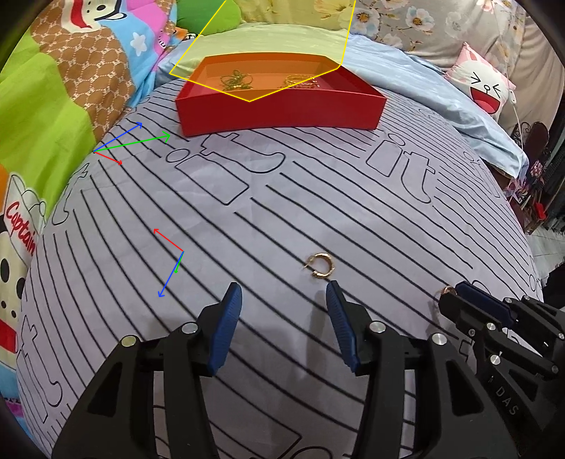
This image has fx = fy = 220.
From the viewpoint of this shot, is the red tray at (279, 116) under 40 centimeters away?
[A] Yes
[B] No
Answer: A
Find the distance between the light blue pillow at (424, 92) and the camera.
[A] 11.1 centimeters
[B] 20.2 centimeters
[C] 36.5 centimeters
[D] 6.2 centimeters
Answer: C
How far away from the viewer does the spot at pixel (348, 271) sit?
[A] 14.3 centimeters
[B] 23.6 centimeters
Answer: A
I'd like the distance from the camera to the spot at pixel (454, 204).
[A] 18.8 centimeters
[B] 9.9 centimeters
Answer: A
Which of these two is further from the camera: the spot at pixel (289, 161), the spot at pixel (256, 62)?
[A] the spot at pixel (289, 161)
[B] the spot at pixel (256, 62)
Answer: B
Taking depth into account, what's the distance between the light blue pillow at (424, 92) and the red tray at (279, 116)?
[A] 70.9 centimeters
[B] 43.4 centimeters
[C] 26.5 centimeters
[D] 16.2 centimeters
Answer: B
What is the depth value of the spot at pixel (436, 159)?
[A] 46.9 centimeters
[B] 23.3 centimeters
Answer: B
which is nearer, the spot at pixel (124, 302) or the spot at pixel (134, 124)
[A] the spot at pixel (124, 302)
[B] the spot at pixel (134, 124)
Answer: A
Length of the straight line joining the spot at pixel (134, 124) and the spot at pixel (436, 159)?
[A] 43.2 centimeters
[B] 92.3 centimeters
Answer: A
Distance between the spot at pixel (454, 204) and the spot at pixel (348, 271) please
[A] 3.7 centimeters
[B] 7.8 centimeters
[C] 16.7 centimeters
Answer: C
